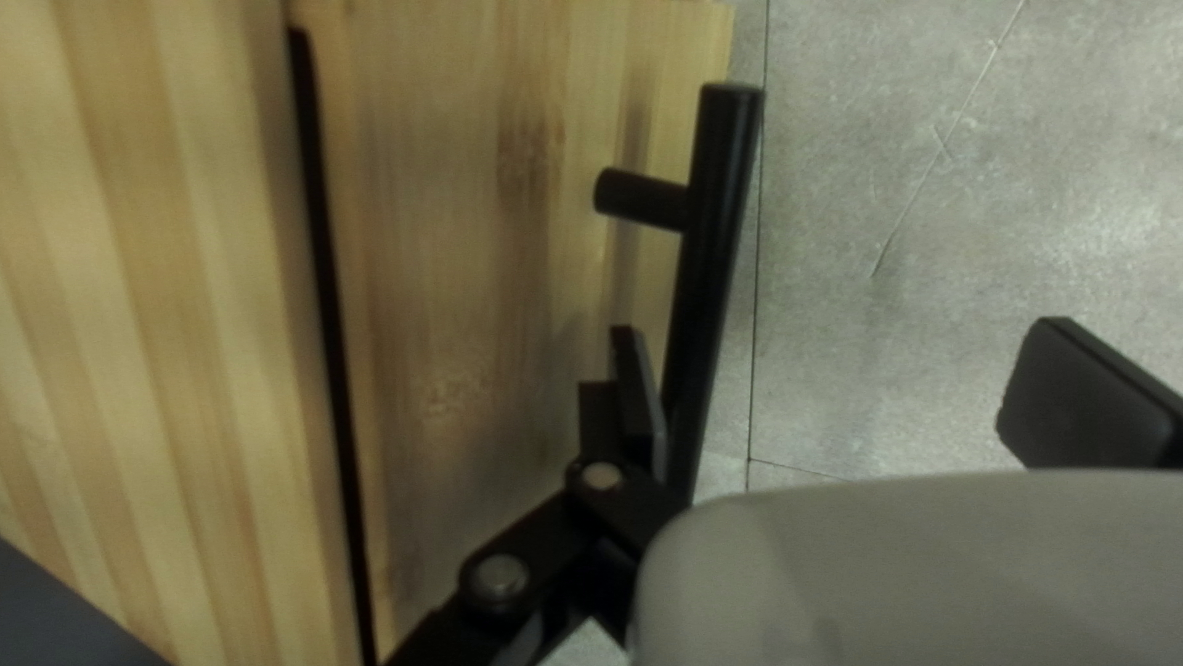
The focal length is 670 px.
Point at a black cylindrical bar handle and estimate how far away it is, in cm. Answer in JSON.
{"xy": [729, 102], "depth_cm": 11.5}
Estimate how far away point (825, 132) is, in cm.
19.9
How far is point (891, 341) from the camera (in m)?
0.213
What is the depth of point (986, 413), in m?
0.207
